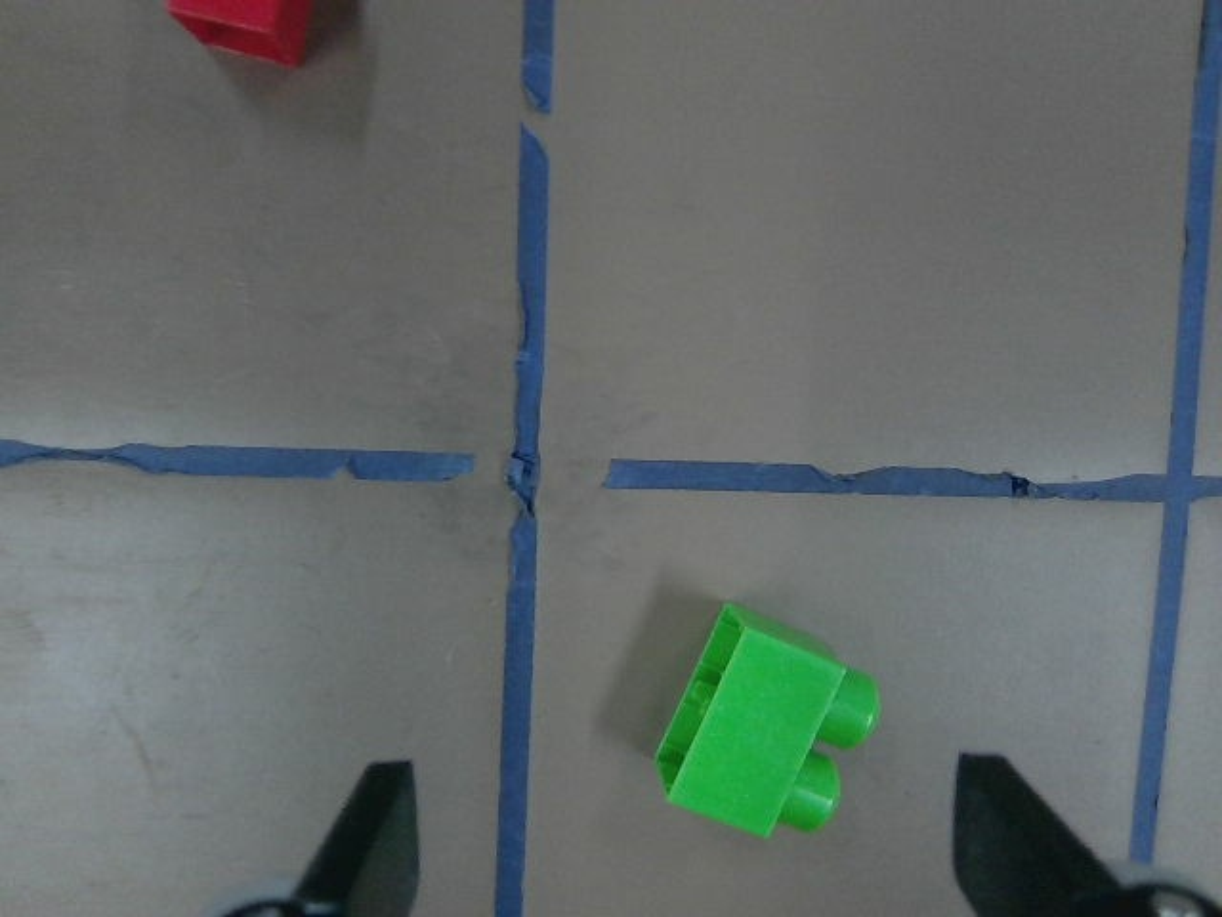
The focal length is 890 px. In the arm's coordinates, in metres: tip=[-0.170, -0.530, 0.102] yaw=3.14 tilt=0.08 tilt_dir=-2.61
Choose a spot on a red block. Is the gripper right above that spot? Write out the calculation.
Red block: pixel (231, 27)
Where the gripper would land: (627, 611)
Offset right in the picture ≈ -0.108 m
Offset up in the picture ≈ 0.176 m
Picture right, in the arm's axes = (cos(yaw), sin(yaw)) = (cos(3.14), sin(3.14)) = (-1.000, 0.002)
Picture up, in the arm's axes = (-sin(yaw), cos(yaw)) = (-0.002, -1.000)
Move = offset right · picture right + offset up · picture up = -0.108 · (-1.000, 0.002) + 0.176 · (-0.002, -1.000) = (0.108, -0.176) m
Target = tip + move = (-0.170, -0.530) + (0.108, -0.176) = (-0.062, -0.706) m
Length of the move = √(0.108² + (-0.176)²) = 0.206 m
Lined up (within 0.02 m)? 0.206 ≥ 0.02, so no
